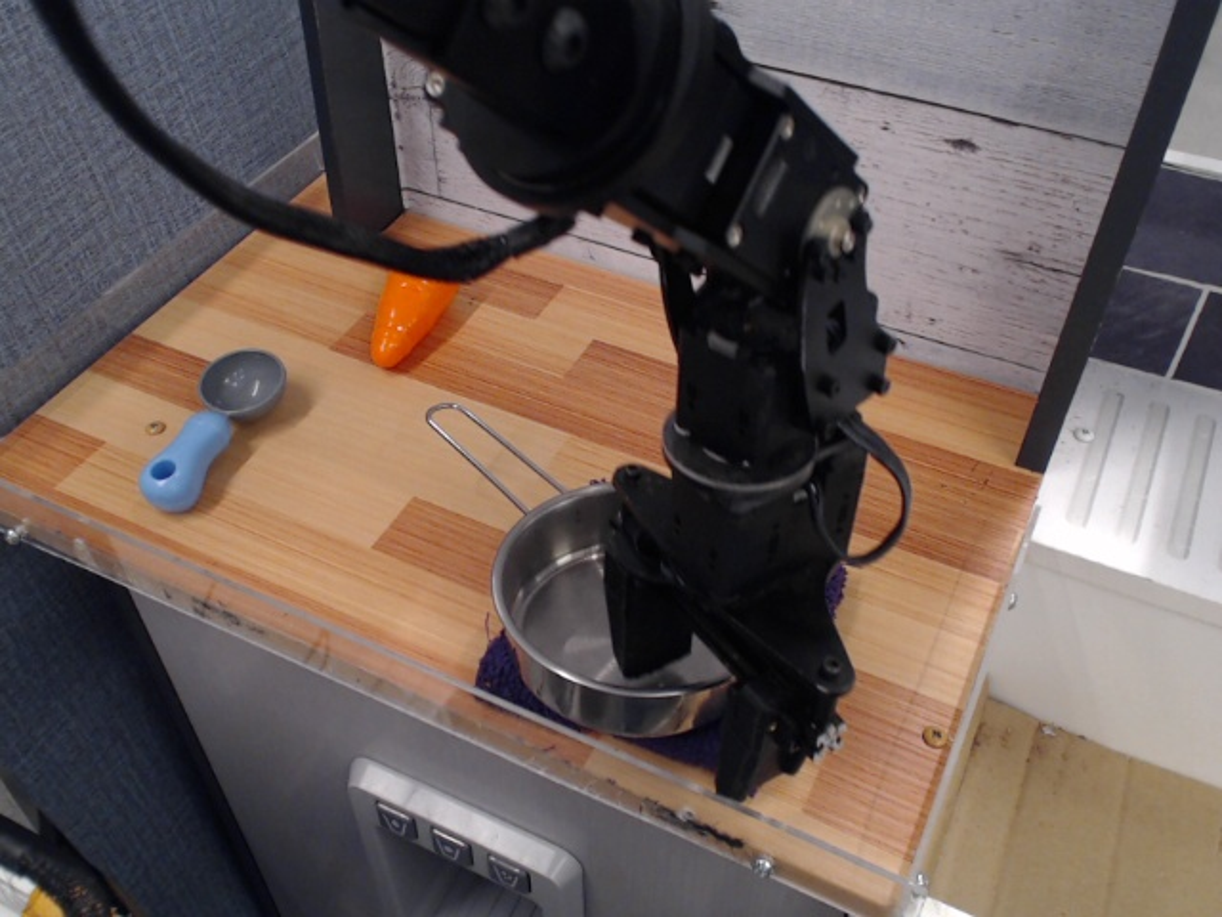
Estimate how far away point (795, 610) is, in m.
0.311
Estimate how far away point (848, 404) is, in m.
0.286
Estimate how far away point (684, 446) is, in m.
0.293
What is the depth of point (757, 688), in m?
0.308
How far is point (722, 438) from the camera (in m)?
0.285
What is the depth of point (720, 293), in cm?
28.7
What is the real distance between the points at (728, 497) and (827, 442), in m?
0.034
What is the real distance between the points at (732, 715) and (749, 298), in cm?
11.4
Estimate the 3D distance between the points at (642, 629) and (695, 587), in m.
0.053
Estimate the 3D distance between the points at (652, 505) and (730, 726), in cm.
6.8
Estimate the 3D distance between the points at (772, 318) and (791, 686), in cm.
9.7
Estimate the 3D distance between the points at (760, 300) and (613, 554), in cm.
10.2
